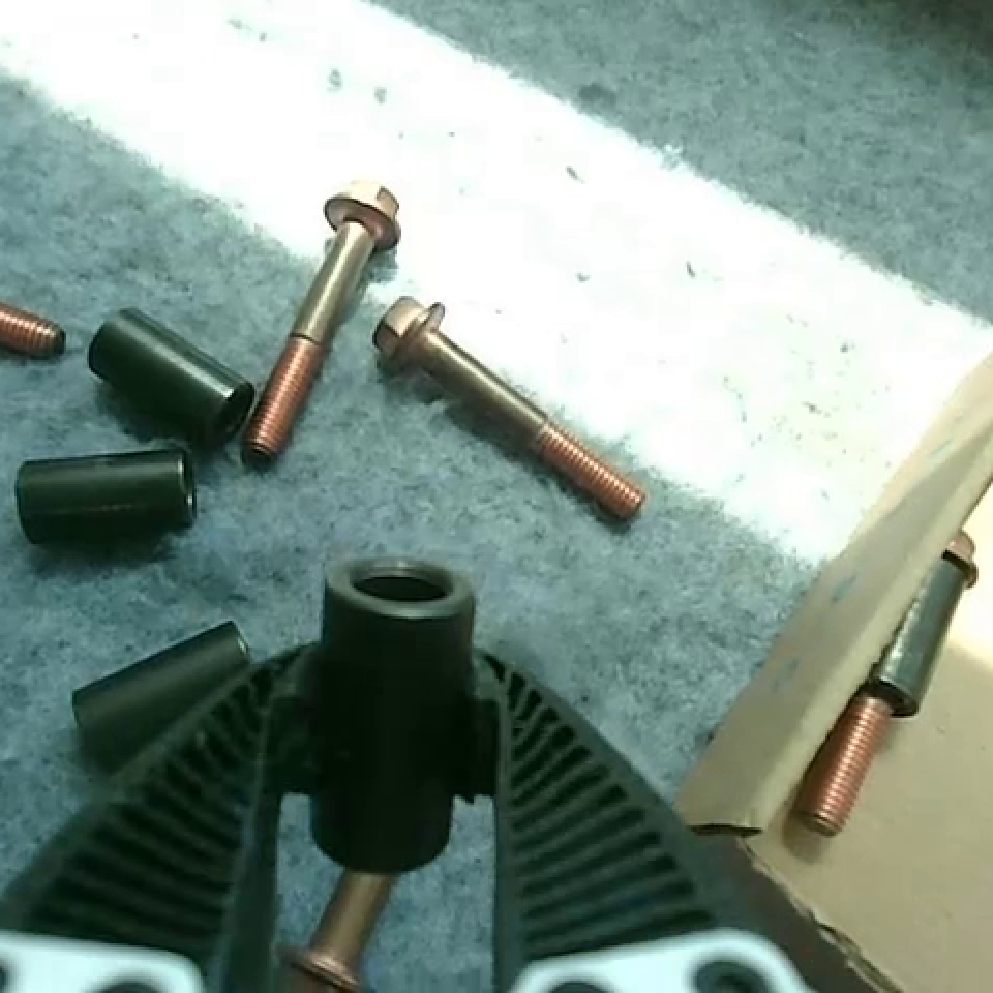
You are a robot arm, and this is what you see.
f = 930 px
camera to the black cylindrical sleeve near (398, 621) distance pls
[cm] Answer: Looks like 11.2 cm.
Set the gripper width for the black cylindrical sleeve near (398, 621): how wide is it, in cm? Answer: Maybe 2.0 cm.
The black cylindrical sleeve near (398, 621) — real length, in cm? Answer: Approximately 4.1 cm.
